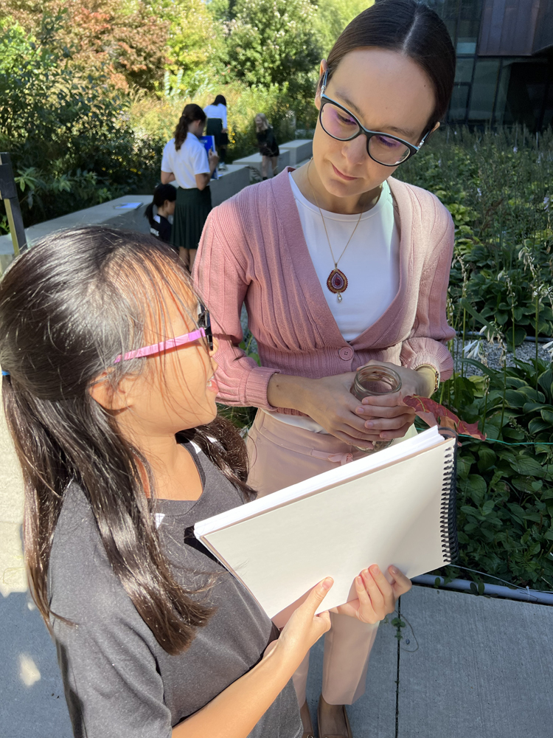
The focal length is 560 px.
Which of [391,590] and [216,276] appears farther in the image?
[216,276]

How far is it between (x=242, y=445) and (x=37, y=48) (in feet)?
27.8

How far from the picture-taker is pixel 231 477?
1.30 m

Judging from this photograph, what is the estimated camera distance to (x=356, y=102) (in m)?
1.29

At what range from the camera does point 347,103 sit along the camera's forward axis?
1303 millimetres

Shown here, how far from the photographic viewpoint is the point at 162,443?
107 cm

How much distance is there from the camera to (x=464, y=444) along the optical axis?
2.91 m

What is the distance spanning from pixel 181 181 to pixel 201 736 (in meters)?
6.47

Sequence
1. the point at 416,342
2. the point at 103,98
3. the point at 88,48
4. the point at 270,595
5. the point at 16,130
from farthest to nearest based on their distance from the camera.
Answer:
the point at 88,48, the point at 103,98, the point at 16,130, the point at 416,342, the point at 270,595

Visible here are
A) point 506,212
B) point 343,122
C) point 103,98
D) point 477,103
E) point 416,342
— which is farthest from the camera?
point 477,103

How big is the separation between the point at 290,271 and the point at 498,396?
7.24ft

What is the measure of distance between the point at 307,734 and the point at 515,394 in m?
2.15

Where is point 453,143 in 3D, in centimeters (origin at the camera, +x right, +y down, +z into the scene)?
(338, -430, 1072)

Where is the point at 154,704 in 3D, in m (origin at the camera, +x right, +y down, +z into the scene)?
(-0.18, 0.51, 0.85)

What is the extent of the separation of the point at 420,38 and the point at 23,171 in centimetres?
747

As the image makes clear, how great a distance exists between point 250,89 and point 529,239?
20934 millimetres

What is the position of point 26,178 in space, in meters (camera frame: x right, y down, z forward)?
(-3.13, -2.38, 7.03)

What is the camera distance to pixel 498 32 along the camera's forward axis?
10508 millimetres

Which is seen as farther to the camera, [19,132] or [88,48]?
[88,48]

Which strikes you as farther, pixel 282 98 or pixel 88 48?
pixel 282 98

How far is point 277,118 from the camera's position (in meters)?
19.3

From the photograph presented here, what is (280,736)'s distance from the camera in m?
1.26

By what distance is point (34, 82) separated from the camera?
7.32 metres
